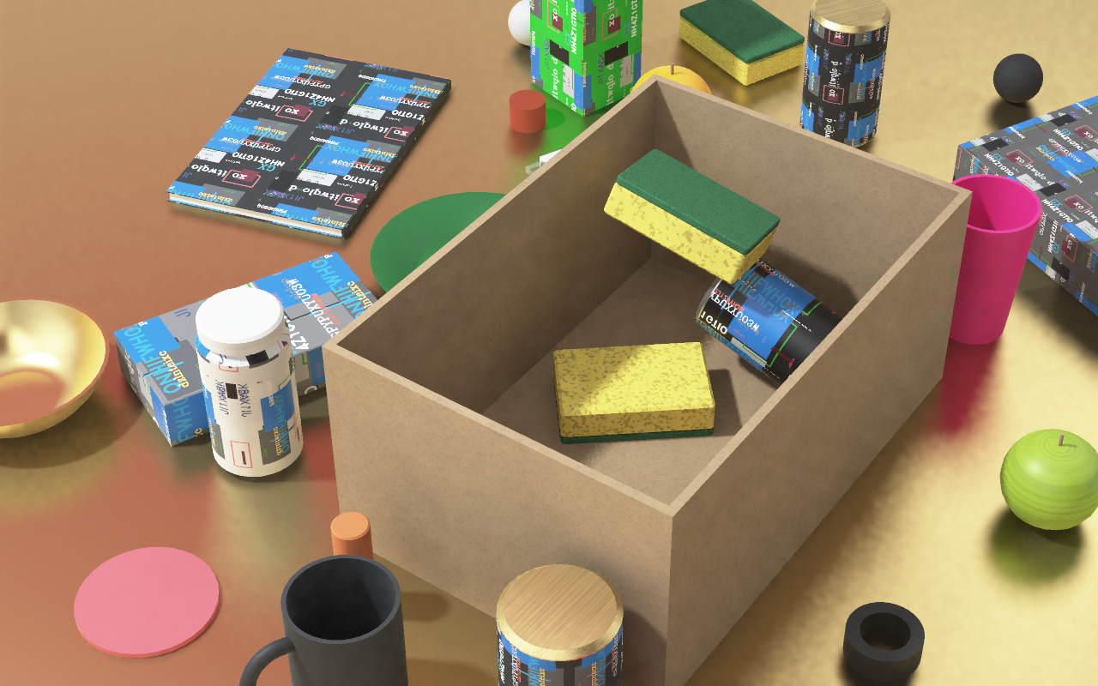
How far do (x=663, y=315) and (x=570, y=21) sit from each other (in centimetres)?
30.9

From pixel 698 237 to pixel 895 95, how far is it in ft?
1.50

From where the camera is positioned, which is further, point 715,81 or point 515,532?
point 715,81

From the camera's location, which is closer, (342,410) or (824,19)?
(342,410)

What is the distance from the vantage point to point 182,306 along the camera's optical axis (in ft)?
5.01

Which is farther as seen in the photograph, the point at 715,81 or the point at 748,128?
the point at 715,81

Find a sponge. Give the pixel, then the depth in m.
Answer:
[633, 393], 1.398 m

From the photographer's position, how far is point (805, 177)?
1.42m

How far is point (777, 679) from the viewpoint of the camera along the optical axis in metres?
1.24

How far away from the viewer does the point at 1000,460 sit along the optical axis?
1391 millimetres

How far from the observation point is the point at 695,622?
1.21m

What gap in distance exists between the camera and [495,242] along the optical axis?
1349mm

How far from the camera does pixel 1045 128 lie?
5.297ft

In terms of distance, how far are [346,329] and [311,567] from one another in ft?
0.50

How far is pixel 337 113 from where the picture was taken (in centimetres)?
171.2

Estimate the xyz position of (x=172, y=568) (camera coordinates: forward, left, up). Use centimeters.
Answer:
(131.2, 25.1, -15.1)

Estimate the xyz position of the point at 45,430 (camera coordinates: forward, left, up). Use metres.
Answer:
(1.422, 0.363, -0.064)

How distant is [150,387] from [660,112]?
42.6 centimetres
